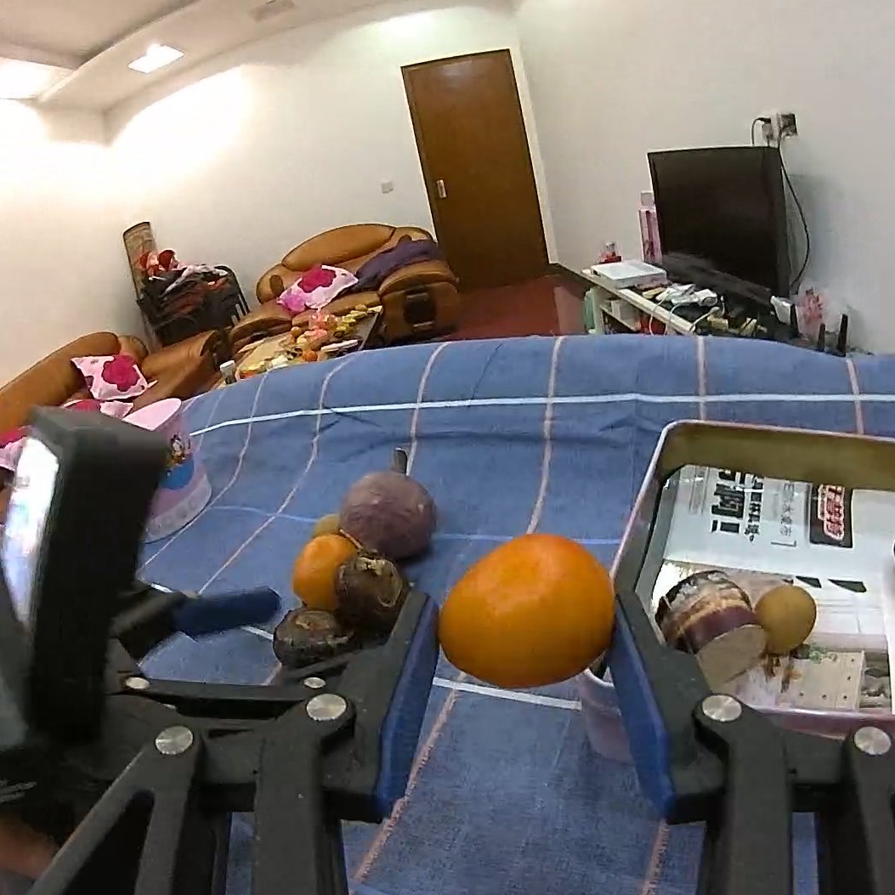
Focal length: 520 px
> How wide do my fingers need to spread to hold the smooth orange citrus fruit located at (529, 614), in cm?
3.9 centimetres
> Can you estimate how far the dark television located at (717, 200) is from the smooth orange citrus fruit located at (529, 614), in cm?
174.6 centimetres
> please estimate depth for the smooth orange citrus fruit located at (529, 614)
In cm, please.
10.5 centimetres
